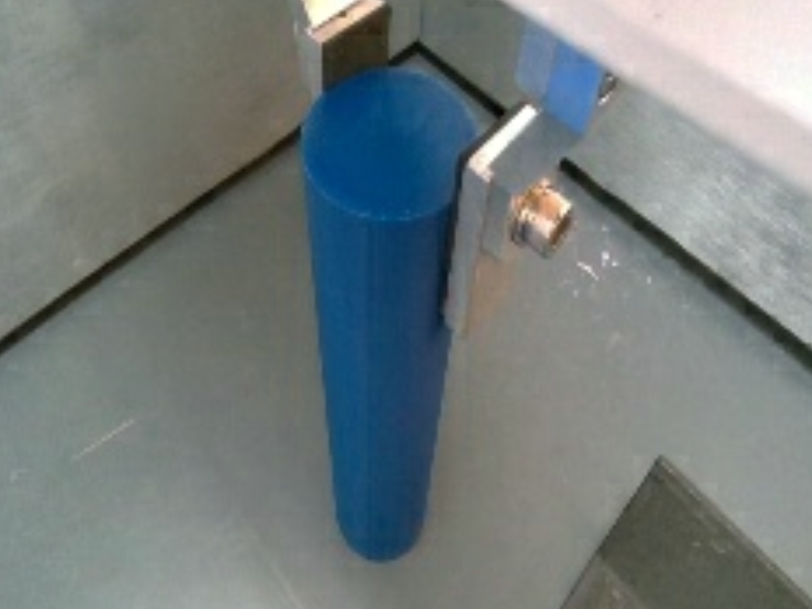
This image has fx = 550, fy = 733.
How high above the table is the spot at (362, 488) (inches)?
It's 1.7 inches up.
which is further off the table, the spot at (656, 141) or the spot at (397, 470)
The spot at (397, 470) is higher.
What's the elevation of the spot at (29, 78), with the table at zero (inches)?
Its height is 2.6 inches.
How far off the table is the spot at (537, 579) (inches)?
Its height is 0.0 inches.
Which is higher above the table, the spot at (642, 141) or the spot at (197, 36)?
The spot at (197, 36) is higher.
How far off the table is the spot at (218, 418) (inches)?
Its height is 0.0 inches.
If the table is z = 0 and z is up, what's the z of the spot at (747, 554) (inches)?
Its height is 1.4 inches.
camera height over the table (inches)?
It's 9.0 inches up.
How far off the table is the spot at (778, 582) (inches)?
Its height is 1.4 inches.
